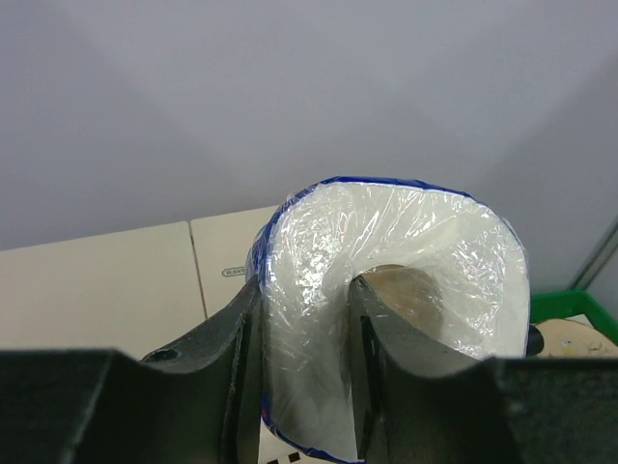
Question: the spot at <475, 101> or the spot at <193, 18> nearer to camera
Answer in a sentence.
Answer: When the spot at <475, 101> and the spot at <193, 18> are compared by distance to the camera, the closer is the spot at <193, 18>.

Question: Is the distance from the camera to the spot at <571, 227> smaller than the distance from the camera to the spot at <508, 114>?
Answer: No.

Question: How far is the spot at <321, 59> from me, looking through this camera? [inches] Roughly is fine. Answer in a sentence.
Answer: The spot at <321, 59> has a depth from the camera of 19 inches.

Question: please estimate depth for the spot at <304, 181>
[inches] Roughly is fine. Answer in a sentence.
Answer: The spot at <304, 181> sits 24 inches from the camera.

Question: What is the depth value of the spot at <365, 115>? [inches] Roughly is fine. Answer in a sentence.
Answer: The scene depth at the spot at <365, 115> is 22 inches.

